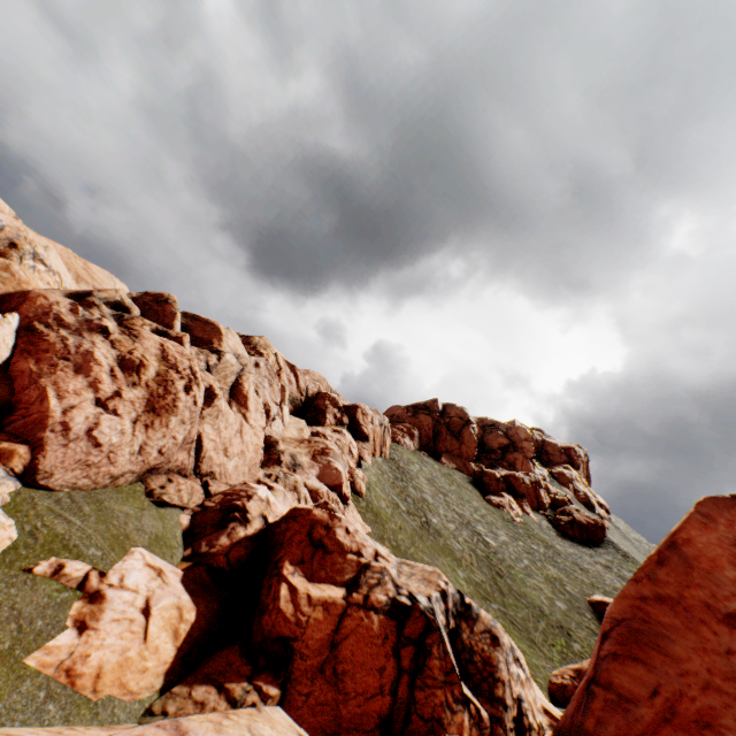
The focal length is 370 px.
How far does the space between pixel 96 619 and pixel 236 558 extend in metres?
4.52

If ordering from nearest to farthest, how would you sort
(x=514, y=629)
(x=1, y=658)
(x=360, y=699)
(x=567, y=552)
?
(x=1, y=658), (x=360, y=699), (x=514, y=629), (x=567, y=552)

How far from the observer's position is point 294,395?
42438mm

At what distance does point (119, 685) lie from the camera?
8.55m

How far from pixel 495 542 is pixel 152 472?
3798 centimetres

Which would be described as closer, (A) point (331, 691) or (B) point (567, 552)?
(A) point (331, 691)

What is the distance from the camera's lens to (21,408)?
38.3 ft

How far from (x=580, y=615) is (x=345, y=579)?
104 ft

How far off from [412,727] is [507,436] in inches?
2733

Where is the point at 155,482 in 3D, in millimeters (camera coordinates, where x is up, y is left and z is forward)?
(-4326, 8022, 13914)

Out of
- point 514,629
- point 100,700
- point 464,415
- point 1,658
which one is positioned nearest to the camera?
point 1,658

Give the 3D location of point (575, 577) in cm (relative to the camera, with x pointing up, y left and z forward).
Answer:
(-2296, -2270, 4025)

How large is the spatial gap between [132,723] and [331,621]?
5.12 meters

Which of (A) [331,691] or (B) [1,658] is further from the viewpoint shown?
(A) [331,691]

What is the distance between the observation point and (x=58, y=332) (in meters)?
13.9

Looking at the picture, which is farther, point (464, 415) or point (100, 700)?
point (464, 415)

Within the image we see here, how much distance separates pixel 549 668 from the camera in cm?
2467

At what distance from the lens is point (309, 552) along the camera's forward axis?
13.2 metres

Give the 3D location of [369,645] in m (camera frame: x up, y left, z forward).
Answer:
(-8.37, -0.05, 11.09)

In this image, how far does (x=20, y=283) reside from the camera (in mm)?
14883

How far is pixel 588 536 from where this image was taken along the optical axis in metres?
52.0

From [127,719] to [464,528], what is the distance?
121ft

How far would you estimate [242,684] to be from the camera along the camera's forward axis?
31.6ft
